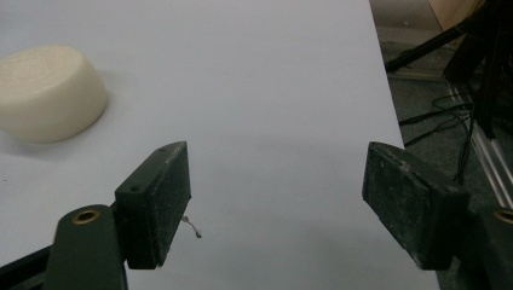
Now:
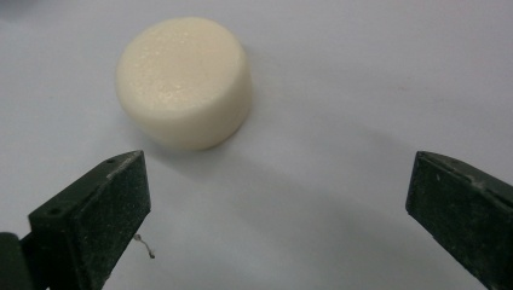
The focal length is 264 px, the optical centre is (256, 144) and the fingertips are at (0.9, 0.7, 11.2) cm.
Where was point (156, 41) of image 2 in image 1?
[13, 60]
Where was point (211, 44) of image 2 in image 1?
[58, 55]
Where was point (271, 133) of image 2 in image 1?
[124, 118]
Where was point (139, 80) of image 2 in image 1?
out of view
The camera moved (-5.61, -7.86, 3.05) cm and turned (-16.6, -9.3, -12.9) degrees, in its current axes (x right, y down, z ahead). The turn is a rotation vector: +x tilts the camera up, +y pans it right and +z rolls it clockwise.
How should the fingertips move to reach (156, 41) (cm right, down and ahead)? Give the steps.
Match in image 1: (13, 60)
Lens distortion: small
With the camera's turn undone = (13, 60) rotated by (16.6, 9.3, 12.9) degrees = (83, -70)
Parallax in y = -70 - 41 = -111 px
Pixels from centre = -70 - 144 = -214 px
Depth = (focal length * move down - pixels from centre * move ahead) / parallax = (264 * (-7.86) - (-214) * 3.05) / (-111) = (-2075.04 - (-652.7)) / (-111) = -1422.34 / (-111) = 12.8 cm
Right of the camera = (x - centre x) * depth / focal length = (156 - 256) * 12.8 / 264 = -4.8 cm
Down from the camera = (y - centre y) * depth / focal length = (41 - 144) * 12.8 / 264 = -5.0 cm
Offset = (right, down, depth) - fingertips = (-4.8, -5.0, 12.8) - (0.9, 0.7, 11.2) = (-5.7, -5.7, 1.6) cm
Between the fingers? no
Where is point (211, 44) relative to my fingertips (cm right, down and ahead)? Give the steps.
Match in image 1: (58, 55)
Lens distortion: small
With the camera's turn undone = (58, 55) rotated by (16.6, 9.3, 12.9) degrees = (125, -70)
Parallax in y = -70 - 44 = -114 px
Pixels from centre = -70 - 144 = -214 px
Depth = (focal length * move down - pixels from centre * move ahead) / parallax = (264 * (-7.86) - (-214) * 3.05) / (-114) = (-2075.04 - (-652.7)) / (-114) = -1422.34 / (-114) = 12.5 cm
Right of the camera = (x - centre x) * depth / focal length = (211 - 256) * 12.5 / 264 = -2.1 cm
Down from the camera = (y - centre y) * depth / focal length = (44 - 144) * 12.5 / 264 = -4.7 cm
Offset = (right, down, depth) - fingertips = (-2.1, -4.7, 12.5) - (0.9, 0.7, 11.2) = (-3.0, -5.4, 1.3) cm
Between the fingers? no
